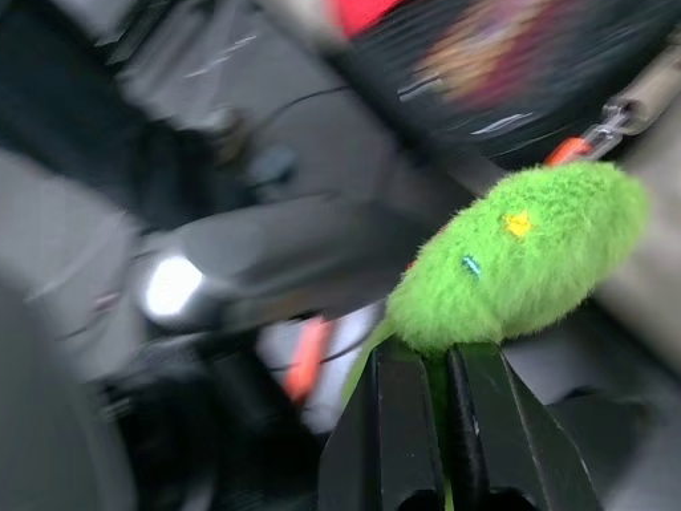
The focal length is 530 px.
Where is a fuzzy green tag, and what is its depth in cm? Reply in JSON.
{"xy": [525, 266], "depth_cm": 8.3}
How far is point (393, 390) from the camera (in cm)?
7.2
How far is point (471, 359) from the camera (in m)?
0.077
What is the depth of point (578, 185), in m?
0.085
